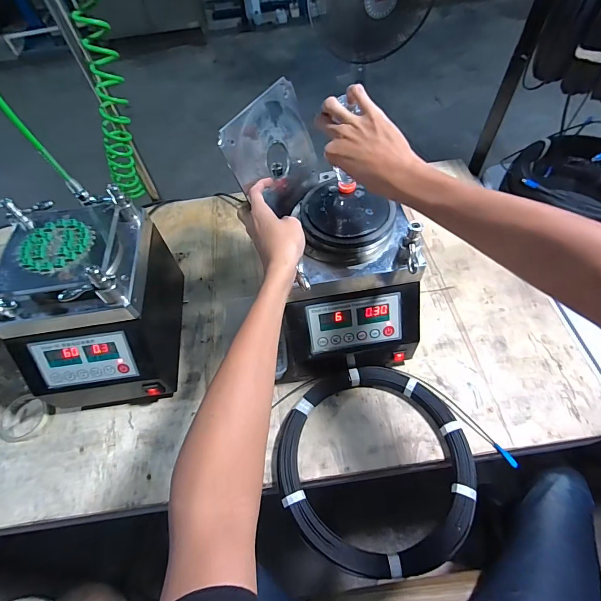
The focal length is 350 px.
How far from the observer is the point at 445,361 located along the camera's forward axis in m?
0.67

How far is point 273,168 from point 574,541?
0.78 metres

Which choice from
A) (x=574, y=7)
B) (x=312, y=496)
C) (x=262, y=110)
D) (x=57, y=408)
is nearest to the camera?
(x=262, y=110)

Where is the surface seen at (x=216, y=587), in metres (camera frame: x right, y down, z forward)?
(-0.053, 0.182, 0.220)

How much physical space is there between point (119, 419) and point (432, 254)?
2.468ft

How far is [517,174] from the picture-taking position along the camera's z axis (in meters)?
0.82

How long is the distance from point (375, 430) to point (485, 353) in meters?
0.27

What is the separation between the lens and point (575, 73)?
2.019 ft

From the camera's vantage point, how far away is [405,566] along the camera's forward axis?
490 mm

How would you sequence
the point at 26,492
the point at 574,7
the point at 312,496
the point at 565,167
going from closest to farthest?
1. the point at 574,7
2. the point at 26,492
3. the point at 565,167
4. the point at 312,496

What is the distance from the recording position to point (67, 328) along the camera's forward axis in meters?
0.54

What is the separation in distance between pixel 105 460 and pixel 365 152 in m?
0.67

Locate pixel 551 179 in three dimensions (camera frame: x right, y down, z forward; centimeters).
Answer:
(67.4, -32.6, 93.1)

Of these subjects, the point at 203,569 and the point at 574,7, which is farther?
the point at 574,7

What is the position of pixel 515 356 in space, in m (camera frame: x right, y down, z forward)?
(0.415, 0.107, 0.667)

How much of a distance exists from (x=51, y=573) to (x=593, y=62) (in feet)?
6.56

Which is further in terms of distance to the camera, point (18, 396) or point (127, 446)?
point (18, 396)

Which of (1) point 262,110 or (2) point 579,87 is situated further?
(2) point 579,87

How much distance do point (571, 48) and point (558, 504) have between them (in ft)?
2.58

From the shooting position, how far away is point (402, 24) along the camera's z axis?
1.29 meters

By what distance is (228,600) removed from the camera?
219mm

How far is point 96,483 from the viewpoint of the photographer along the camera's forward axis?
60.5 cm

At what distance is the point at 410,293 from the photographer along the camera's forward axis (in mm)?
552
